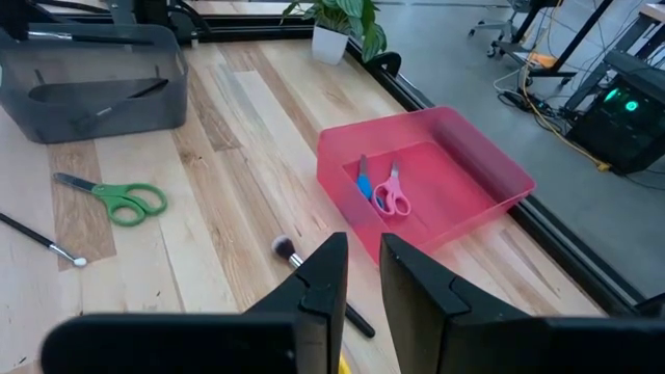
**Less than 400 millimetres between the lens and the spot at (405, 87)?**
No.

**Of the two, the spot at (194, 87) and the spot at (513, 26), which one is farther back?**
The spot at (513, 26).

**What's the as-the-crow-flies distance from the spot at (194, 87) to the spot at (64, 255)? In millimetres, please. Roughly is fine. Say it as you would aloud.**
Three hundred sixteen millimetres.

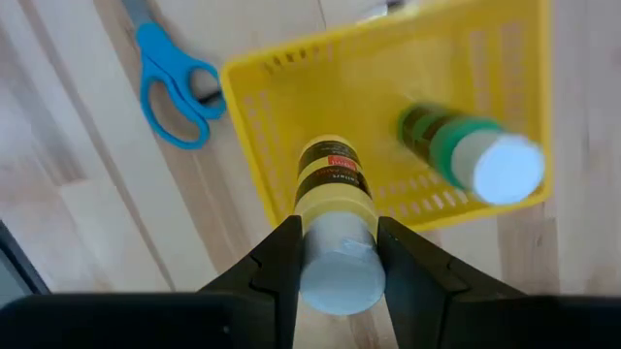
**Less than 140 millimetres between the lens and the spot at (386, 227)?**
Yes.

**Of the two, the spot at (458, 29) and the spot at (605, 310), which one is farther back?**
The spot at (458, 29).

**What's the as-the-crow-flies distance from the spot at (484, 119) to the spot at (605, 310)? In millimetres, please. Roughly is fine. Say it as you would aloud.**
One hundred twenty millimetres.

